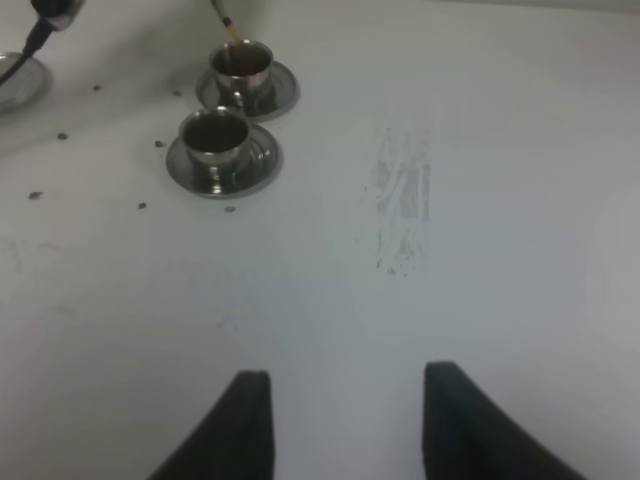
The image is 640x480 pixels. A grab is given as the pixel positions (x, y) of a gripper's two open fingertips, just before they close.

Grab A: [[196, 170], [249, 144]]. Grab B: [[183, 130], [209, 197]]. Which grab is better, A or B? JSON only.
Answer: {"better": "B", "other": "too_narrow"}

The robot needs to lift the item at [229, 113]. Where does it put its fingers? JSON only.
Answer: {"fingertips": [[168, 170], [270, 142]]}

